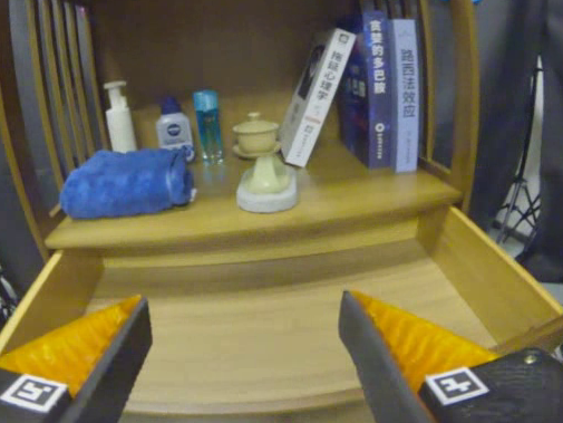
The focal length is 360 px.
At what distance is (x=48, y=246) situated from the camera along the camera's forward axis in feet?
1.223

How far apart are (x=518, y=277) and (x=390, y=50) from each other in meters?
0.382

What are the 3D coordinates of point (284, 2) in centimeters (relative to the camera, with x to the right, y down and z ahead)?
(1.6, -45.7, 59.7)

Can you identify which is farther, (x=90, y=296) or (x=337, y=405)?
(x=90, y=296)

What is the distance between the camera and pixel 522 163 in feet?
3.592

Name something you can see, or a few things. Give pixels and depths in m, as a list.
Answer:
- wooden countertop (350,193): 0.478 m
- slim blue bottle (207,126): 0.609 m
- tall open-fronted wooden cabinet (239,82): 0.659 m
- wide shallow wooden drawer (250,326): 0.417 m
- white pump bottle (118,117): 0.568 m
- rolled blue towel (125,182): 0.422 m

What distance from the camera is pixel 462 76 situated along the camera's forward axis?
0.385 metres

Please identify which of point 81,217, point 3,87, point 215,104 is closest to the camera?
point 3,87

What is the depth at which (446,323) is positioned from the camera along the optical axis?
38.6 cm

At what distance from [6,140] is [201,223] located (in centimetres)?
25.2

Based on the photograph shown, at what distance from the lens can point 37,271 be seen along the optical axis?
73.7cm

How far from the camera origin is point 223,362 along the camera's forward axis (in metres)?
0.365

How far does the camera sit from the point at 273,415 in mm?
220

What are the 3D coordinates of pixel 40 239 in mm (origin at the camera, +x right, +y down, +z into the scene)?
(-281, 48, 365)

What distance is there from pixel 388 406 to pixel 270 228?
0.330 metres

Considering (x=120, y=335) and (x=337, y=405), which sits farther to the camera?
(x=337, y=405)

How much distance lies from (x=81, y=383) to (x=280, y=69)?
0.691 m

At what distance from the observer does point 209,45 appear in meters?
0.614
